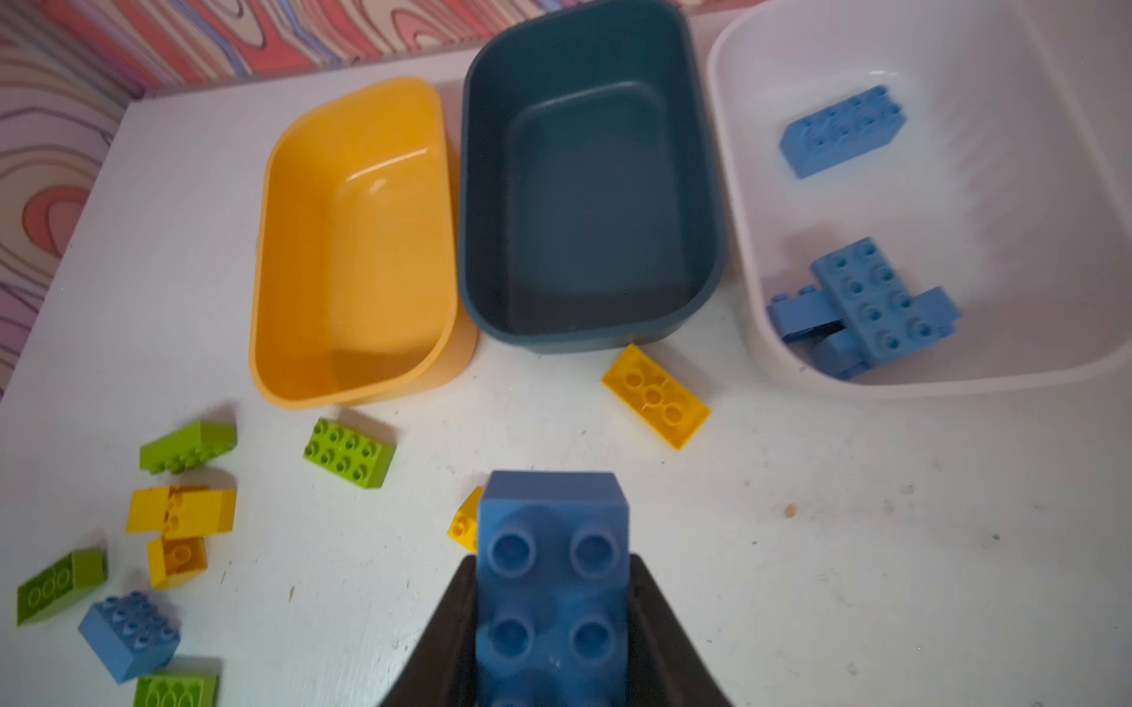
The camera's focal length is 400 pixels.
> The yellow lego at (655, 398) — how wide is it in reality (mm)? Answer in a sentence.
The physical width of the yellow lego at (655, 398) comes out to 31 mm.
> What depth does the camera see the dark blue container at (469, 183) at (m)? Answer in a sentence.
The dark blue container at (469, 183) has a depth from the camera of 0.280 m.
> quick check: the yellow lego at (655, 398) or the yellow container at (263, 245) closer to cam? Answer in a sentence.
Of the yellow lego at (655, 398) and the yellow container at (263, 245), nearest the camera position is the yellow lego.
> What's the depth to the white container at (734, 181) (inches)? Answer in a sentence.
Relative to the camera, the white container at (734, 181) sits at a depth of 9.0 in.
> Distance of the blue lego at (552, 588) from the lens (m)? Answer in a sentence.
In camera coordinates, the blue lego at (552, 588) has a depth of 0.080 m.
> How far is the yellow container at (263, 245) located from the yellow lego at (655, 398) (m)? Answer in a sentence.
The real-world distance between the yellow container at (263, 245) and the yellow lego at (655, 398) is approximately 0.315 m.
